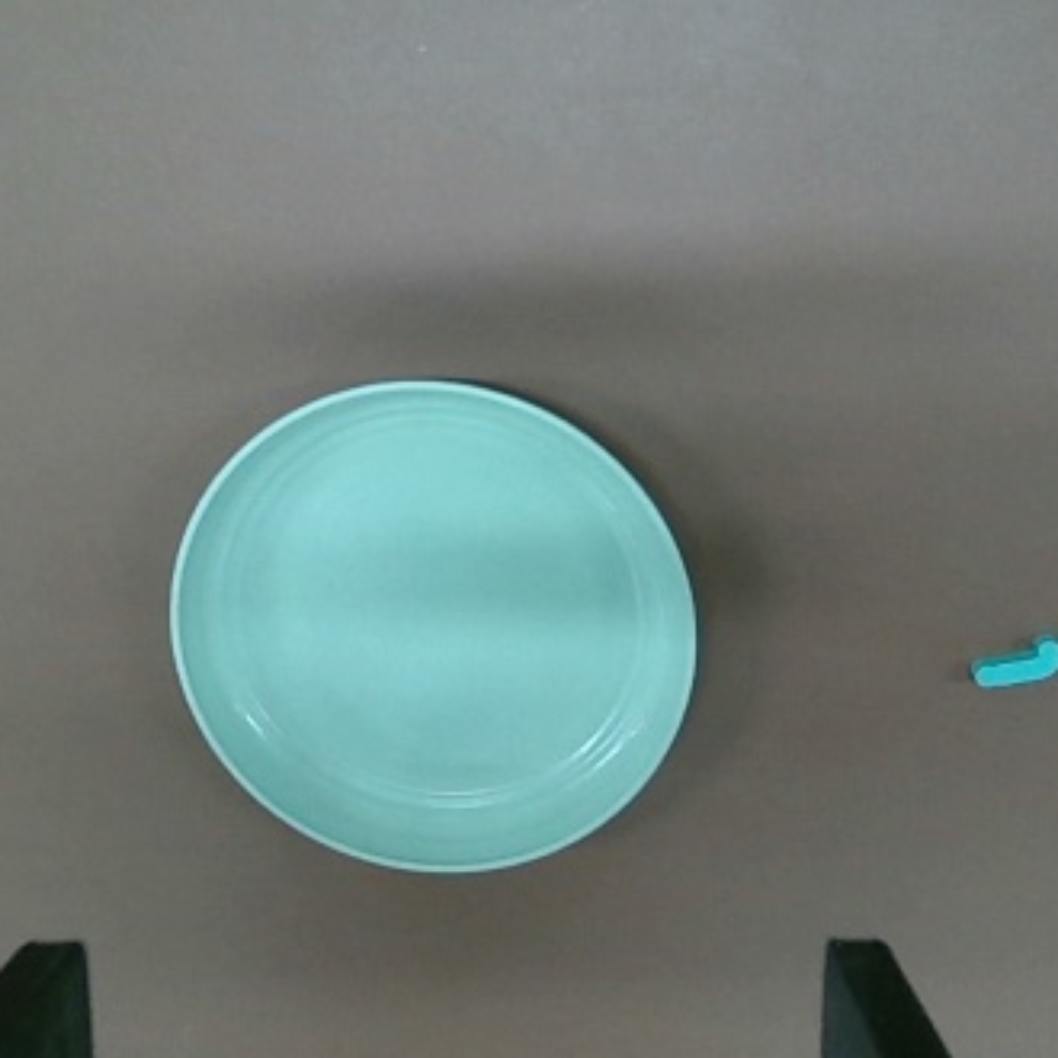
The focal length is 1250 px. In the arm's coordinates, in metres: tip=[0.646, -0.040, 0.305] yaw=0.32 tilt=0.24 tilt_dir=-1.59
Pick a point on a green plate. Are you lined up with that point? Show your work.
Green plate: pixel (434, 597)
Going straight down, the gripper lands at: (579, 399)
Gap right in the picture ~ -0.056 m
Gap up in the picture ~ -0.076 m
Picture right, in the arm's axes = (cos(yaw), sin(yaw)) = (cos(0.32), sin(0.32)) = (0.949, 0.315)
Picture up, in the arm's axes = (-sin(yaw), cos(yaw)) = (-0.315, 0.949)
Move = gap right * picture right + gap up * picture up = -0.056 * (0.949, 0.315) + (-0.076) * (-0.315, 0.949) = (-0.029, -0.090) m
New position = tip + move = (0.646, -0.040) + (-0.029, -0.090) = (0.617, -0.130) m
Distance to move = sqrt((-0.029)**2 + (-0.090)**2) = 0.095 m
Lined up (within 0.02 m)? 0.095 >= 0.02, so no
